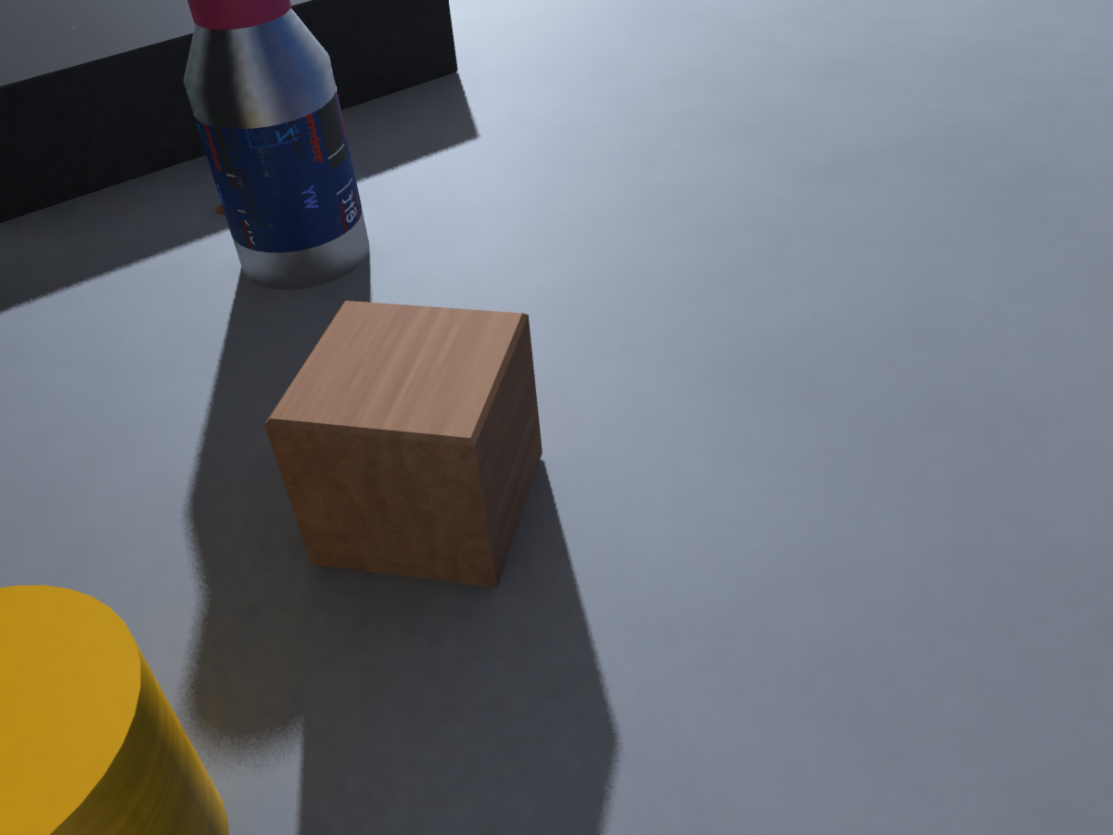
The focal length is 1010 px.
Depth of pixel (441,573) from the viewer, in inches? Answer in a sentence. -> Relative to the camera, pixel (441,573) sits at a depth of 9.6 inches.
How far off is the block located at (412,441) from whoever took this picture, in inches? Answer in a sentence. -> Along the camera's viewing axis, the block located at (412,441) is 8.5 inches out.
Give me the range from the camera to pixel (463,9). I need it in inches. Answer in a sentence. -> Seen from the camera, pixel (463,9) lies at a depth of 22.0 inches.
From where the camera stands, is pixel (351,556) or pixel (810,240) closer? Answer in a sentence. -> Of pixel (810,240) and pixel (351,556), the one nearer the lens is pixel (351,556).
Distance of the block located at (412,441) relative to pixel (70,639), in inches? Answer in a sentence. -> The distance separating pixel (70,639) and the block located at (412,441) is roughly 3.0 inches.
